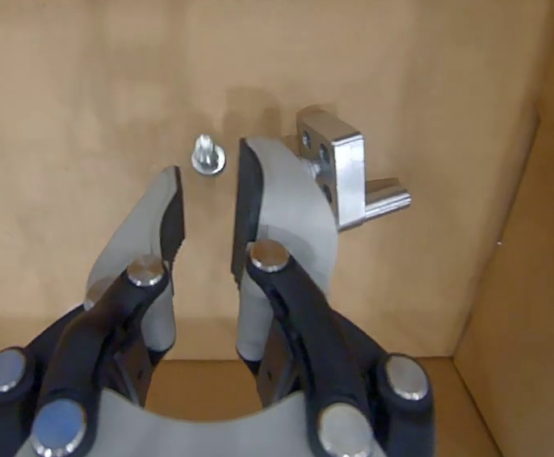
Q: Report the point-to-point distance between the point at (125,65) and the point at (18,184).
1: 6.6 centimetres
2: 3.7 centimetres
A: 1
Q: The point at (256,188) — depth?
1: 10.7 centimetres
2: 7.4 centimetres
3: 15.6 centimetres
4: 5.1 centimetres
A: 1
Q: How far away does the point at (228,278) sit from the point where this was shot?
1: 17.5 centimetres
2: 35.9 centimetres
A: 1
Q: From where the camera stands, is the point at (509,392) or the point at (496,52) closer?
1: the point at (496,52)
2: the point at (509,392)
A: 1
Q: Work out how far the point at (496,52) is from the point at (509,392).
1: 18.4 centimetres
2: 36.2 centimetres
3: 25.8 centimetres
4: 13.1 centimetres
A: 4
